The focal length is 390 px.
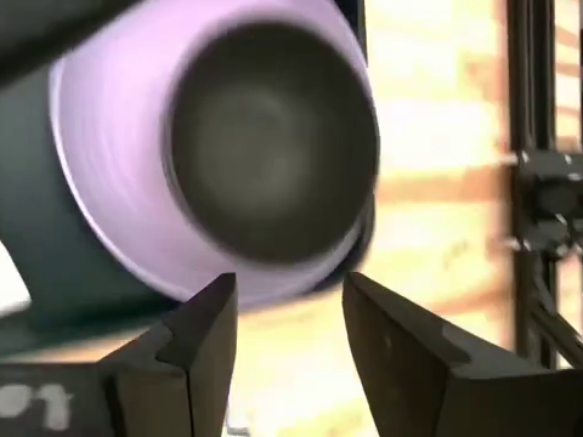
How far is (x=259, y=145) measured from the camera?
278 mm

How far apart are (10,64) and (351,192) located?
0.234 meters

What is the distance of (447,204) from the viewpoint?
1.529 ft

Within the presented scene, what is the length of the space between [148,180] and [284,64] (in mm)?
120

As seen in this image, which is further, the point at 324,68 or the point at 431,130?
the point at 431,130

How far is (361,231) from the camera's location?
37.2 cm

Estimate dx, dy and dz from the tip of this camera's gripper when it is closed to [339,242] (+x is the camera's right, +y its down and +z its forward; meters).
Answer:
(0.031, -0.004, 0.163)

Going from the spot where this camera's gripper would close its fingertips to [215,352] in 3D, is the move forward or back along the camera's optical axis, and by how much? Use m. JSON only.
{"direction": "back", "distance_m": 0.039}

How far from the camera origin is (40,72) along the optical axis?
23.7 centimetres

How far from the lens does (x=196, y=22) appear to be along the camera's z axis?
0.283 m

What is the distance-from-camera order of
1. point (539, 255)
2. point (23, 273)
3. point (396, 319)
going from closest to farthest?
point (396, 319)
point (23, 273)
point (539, 255)

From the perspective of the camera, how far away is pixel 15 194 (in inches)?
9.00

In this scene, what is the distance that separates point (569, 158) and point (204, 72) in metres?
0.495

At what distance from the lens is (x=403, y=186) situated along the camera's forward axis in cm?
42.5

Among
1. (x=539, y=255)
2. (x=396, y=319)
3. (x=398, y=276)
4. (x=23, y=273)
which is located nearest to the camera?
(x=396, y=319)

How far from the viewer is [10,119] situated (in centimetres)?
22.7

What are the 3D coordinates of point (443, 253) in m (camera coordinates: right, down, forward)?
(0.173, 0.040, 0.464)

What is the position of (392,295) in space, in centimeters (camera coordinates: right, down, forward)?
(2.3, 1.8, 9.2)

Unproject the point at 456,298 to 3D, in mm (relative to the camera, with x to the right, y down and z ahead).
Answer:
(193, 94, 477)

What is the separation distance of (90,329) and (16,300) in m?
0.049

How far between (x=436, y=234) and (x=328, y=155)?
22.0cm

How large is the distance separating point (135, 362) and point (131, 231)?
0.210 meters

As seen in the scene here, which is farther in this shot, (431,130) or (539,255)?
(539,255)

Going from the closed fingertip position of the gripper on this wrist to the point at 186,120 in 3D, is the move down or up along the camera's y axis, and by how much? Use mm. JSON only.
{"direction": "up", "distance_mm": 77}

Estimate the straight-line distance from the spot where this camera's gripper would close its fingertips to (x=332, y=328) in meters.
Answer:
0.276

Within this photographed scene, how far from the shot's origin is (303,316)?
1.154 feet

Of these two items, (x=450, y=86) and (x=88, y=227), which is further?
(x=450, y=86)
